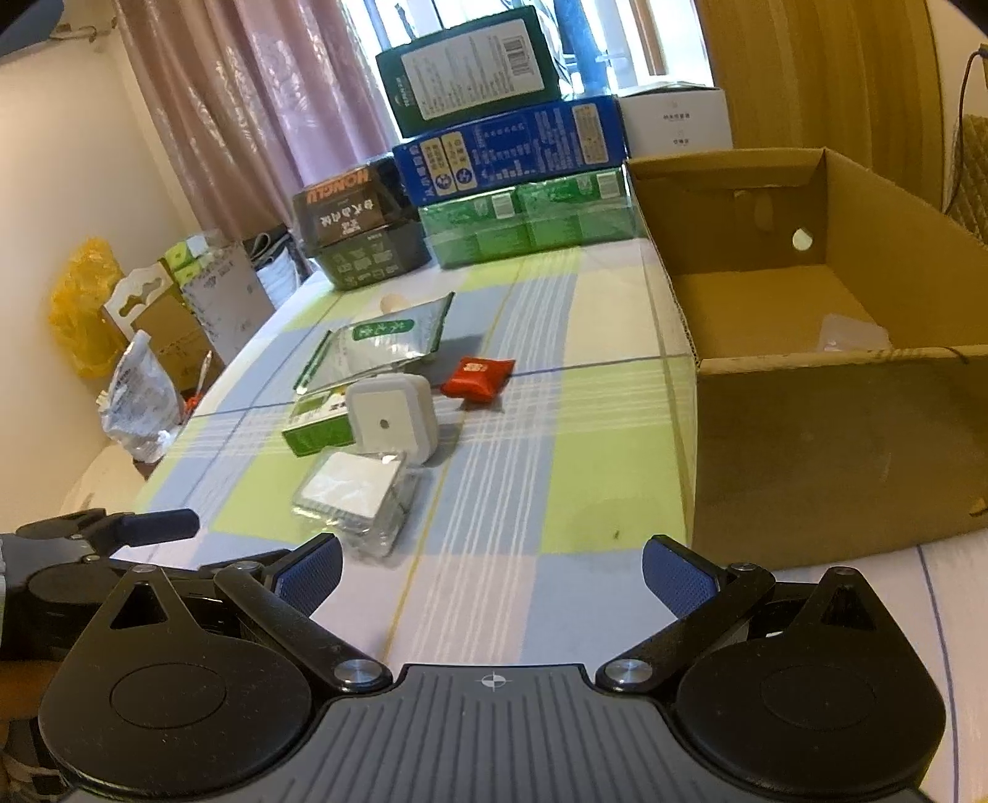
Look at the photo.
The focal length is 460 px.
Measured from the camera, the closer of the packet and the sachet is the packet.
From the look of it, the plug is 33.1 centimeters from the camera.
Relative to the camera, the carton sits at a depth of 13.5 centimeters.
